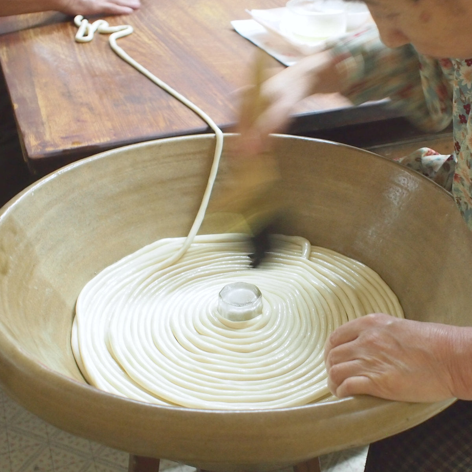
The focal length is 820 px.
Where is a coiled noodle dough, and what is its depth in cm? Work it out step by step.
Pixel: (184, 321)
Endpoints: (105, 270), (399, 316)
Apparent size = √((399 − 105)² + (316 − 270)²) = 298 px
True size ≈ 34.0 cm
Depth = focal length × true size ÷ apparent size = 820 × 34.0 ÷ 298 = 93.6 cm
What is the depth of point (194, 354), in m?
0.89
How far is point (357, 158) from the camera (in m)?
1.00
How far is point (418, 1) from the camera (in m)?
0.78
